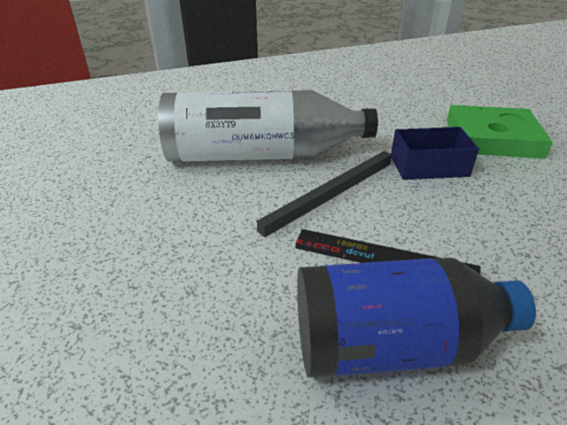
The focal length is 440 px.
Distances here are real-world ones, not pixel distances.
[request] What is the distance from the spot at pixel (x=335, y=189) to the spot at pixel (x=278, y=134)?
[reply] 7.7 cm
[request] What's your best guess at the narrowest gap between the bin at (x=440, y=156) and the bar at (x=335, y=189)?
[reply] 0.5 cm
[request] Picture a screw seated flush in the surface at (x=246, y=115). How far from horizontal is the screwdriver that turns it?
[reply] 43 deg
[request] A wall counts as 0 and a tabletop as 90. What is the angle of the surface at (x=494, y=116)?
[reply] 88 deg
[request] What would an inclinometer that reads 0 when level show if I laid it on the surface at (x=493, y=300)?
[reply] 44 deg
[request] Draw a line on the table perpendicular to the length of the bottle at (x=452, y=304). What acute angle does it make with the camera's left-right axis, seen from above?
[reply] 85 deg
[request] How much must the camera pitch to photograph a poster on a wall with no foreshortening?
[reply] 38 deg
